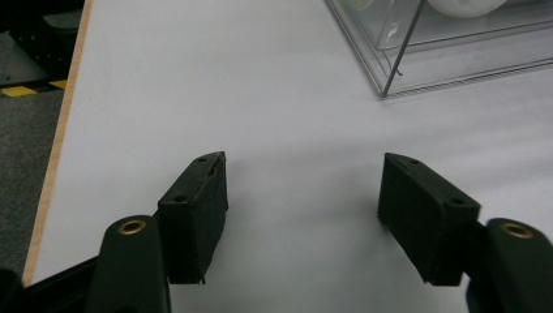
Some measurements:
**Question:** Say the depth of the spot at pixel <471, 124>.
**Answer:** 17.2 centimetres.

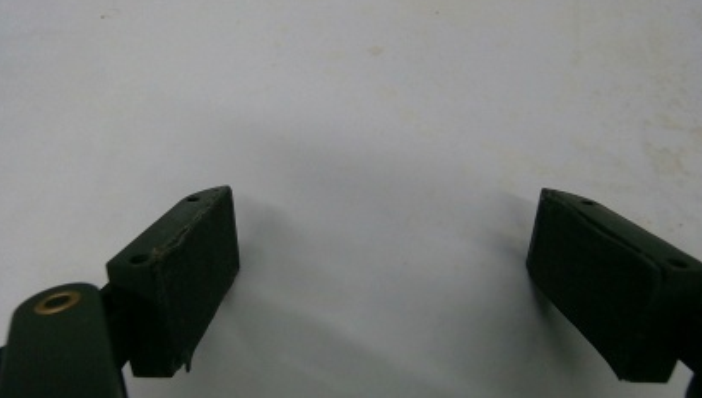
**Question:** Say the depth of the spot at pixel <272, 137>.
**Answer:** 12.4 centimetres.

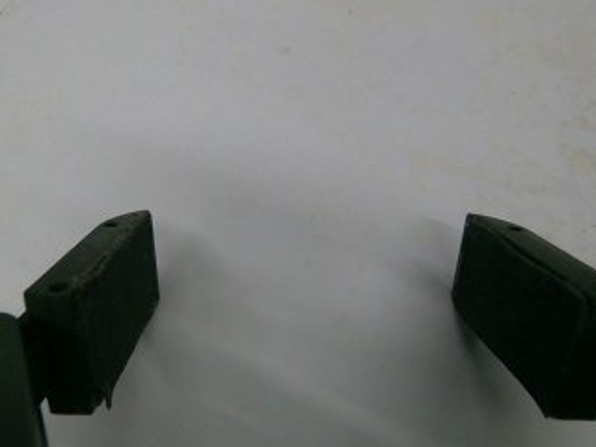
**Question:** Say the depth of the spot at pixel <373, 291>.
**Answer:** 10.9 centimetres.

